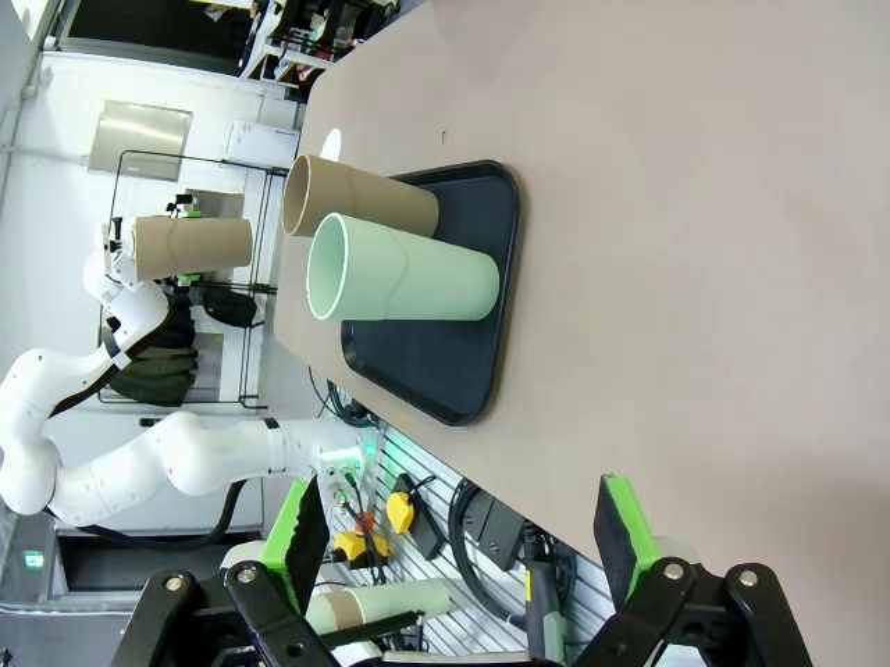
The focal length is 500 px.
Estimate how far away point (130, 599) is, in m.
3.366
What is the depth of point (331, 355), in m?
0.792
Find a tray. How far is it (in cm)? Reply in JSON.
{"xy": [437, 364], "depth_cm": 54.5}
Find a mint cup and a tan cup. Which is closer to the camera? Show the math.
Mint cup: at (371, 271), depth ≈ 37.7 cm
Tan cup: at (323, 186), depth ≈ 45.9 cm
Compare the depths: 37.7 < 45.9
Closer to the camera: mint cup
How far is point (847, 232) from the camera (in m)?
0.216
